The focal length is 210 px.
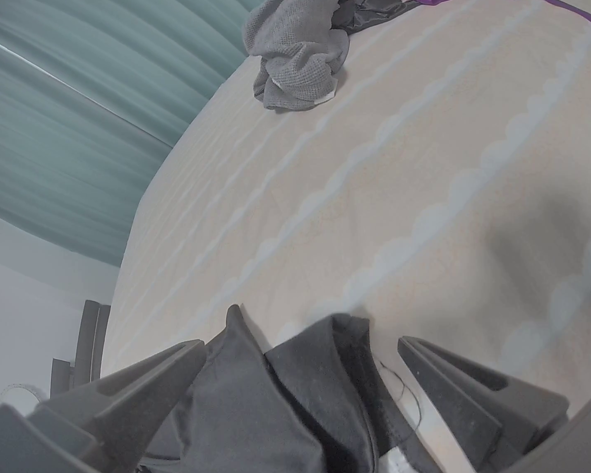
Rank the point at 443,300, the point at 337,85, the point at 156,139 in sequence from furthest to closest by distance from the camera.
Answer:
the point at 156,139
the point at 337,85
the point at 443,300

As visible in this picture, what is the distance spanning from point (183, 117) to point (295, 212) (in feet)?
4.970

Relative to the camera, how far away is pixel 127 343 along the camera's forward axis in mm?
411

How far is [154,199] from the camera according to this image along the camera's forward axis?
2.609 ft

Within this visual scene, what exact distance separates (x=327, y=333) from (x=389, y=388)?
43 millimetres

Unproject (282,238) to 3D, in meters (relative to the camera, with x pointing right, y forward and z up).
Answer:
(-0.011, 0.179, -0.002)

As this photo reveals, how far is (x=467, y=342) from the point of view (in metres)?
0.076

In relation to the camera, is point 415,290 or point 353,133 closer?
point 415,290

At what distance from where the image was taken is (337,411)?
0.089m

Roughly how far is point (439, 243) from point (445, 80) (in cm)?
14.1

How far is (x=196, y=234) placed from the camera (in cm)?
30.7

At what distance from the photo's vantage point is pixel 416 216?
11.4 centimetres

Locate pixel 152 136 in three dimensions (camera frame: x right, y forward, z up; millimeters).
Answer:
(-1021, 1268, 708)

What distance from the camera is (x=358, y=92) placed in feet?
0.616

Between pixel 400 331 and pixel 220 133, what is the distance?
503 mm

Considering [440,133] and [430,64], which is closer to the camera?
[440,133]

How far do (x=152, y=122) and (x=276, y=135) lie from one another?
58.45 inches

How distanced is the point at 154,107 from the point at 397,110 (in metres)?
1.592

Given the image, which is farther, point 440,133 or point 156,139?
point 156,139

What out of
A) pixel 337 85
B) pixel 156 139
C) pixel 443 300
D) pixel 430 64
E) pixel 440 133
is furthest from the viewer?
pixel 156 139

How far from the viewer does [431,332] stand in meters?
0.088

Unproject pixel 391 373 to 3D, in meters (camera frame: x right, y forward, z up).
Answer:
(0.048, 0.091, -0.069)

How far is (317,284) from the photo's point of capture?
0.141 metres
